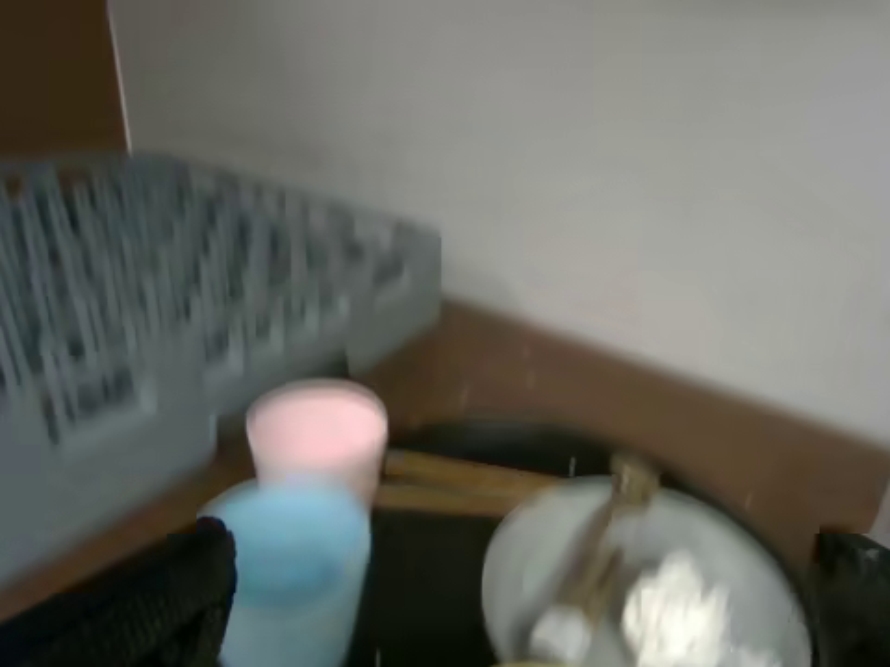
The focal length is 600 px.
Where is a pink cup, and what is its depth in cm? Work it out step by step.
Pixel: (319, 419)
Edge pixels: (246, 420), (383, 448)
Size in the image = √((383 − 246)² + (448 − 420)²) = 140 px
True size ≈ 7.9 cm
Depth = focal length × true size ÷ size in the image = 600 × 7.9 ÷ 140 = 33.9 cm
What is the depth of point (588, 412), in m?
0.57
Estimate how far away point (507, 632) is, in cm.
33.6
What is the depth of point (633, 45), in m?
0.58
